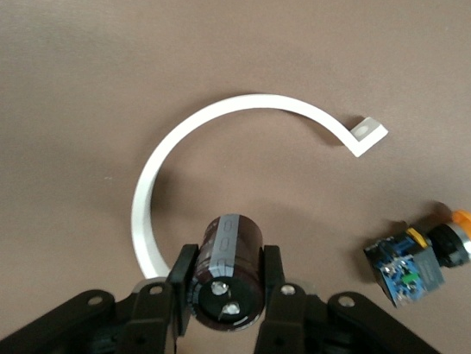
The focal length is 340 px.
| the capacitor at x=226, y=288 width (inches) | 1.0 |
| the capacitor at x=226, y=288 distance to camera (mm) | 120 |
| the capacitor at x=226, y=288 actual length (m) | 0.049 |
